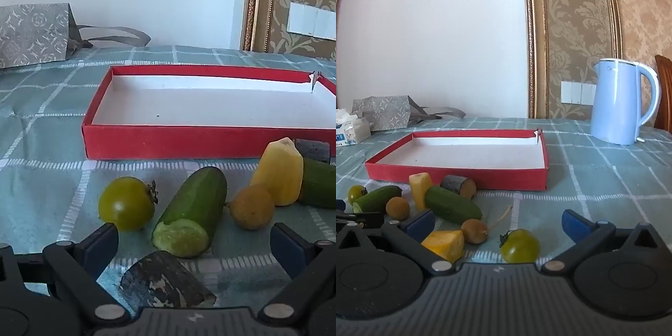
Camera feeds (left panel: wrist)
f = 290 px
The estimated width of the green tomato at column 127, row 204 is 0.036 meters.
The patterned bag at column 17, row 35 appears at a camera distance of 0.448 meters.
Of the green tomato at column 127, row 204 and the shallow red box at column 229, row 142, the camera is farther from the shallow red box.
The Euclidean distance from the patterned bag at column 17, row 35 to the shallow red box at column 229, row 142 measures 0.485 meters.
